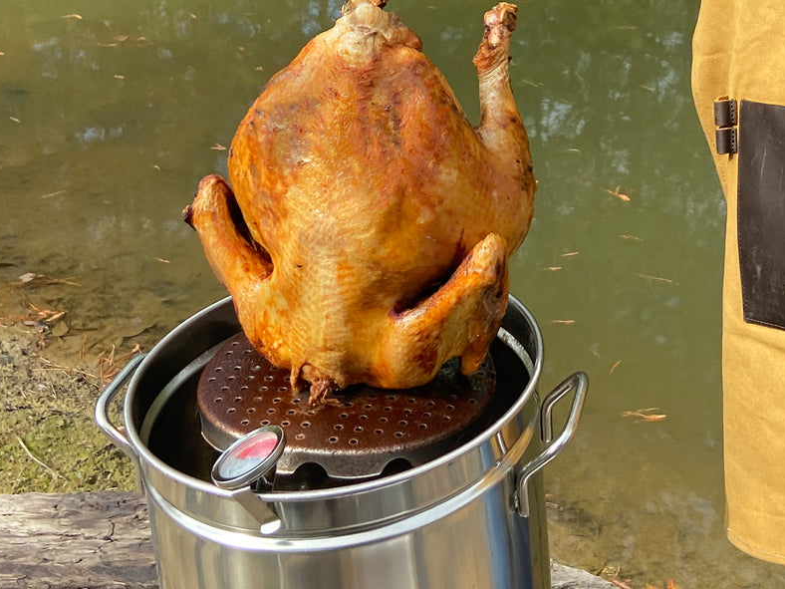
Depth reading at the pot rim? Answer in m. 1.32 m
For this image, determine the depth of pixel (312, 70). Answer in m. 1.40 m
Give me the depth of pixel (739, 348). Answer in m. 1.43 m
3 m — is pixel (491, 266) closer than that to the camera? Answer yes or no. yes
